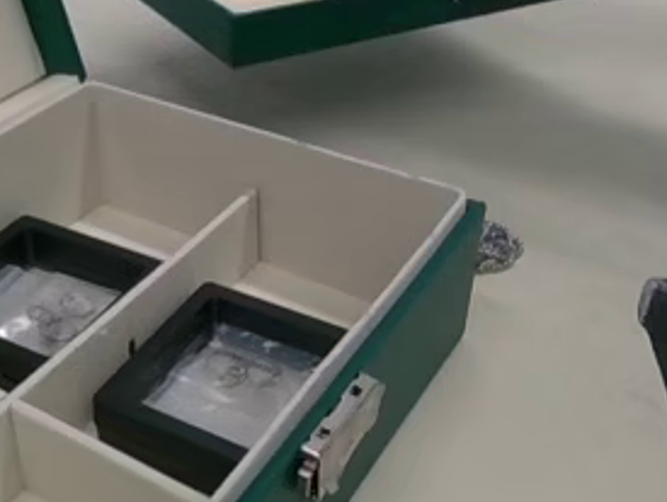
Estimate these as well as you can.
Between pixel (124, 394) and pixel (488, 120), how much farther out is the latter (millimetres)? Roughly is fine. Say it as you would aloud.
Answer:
Two hundred nine millimetres.
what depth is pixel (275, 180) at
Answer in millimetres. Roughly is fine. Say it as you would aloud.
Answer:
Three hundred forty millimetres.
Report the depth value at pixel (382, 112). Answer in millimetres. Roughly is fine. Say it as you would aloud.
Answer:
Four hundred eighty-eight millimetres.
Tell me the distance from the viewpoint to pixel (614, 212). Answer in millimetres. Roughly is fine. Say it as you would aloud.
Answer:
Four hundred twenty-two millimetres.
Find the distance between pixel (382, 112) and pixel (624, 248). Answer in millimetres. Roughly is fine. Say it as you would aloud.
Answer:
One hundred forty-five millimetres.
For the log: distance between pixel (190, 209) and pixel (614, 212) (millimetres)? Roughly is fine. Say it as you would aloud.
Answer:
One hundred eighty-four millimetres.
